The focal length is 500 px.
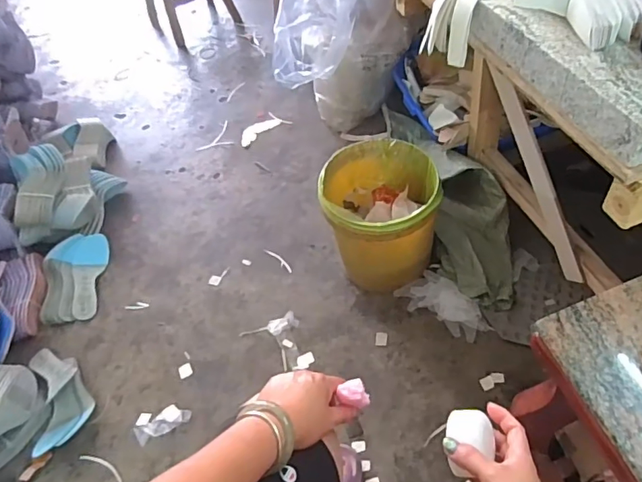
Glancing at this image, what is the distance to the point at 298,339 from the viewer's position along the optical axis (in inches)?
47.09

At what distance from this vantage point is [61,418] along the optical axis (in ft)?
3.809

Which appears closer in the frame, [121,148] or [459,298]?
[459,298]

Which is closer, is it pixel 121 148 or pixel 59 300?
pixel 59 300

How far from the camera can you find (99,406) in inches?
46.70

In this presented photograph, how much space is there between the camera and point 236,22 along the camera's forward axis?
86.26 inches

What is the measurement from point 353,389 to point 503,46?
464 mm

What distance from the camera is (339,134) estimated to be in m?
1.646

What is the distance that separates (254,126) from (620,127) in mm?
1407

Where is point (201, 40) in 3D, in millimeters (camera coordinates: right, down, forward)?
(-495, -863, 2152)

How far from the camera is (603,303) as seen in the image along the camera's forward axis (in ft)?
2.060

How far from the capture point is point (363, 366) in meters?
1.135

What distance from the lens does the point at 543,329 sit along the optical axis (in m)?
0.623

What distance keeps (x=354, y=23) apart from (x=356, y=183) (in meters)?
0.525

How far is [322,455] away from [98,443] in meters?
0.755

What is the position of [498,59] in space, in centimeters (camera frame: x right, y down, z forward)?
(23.5, -24.0, 61.5)

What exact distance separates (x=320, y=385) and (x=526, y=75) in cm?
44.3

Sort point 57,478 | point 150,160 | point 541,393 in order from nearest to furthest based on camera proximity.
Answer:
point 541,393 < point 57,478 < point 150,160

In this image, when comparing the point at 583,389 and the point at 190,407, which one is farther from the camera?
the point at 190,407

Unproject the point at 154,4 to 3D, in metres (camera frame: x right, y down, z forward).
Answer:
(-0.691, -1.012, 2.151)

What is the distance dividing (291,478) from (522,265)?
854mm

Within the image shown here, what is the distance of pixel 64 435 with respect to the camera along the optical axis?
114.0cm

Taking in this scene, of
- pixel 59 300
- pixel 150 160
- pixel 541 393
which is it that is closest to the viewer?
pixel 541 393
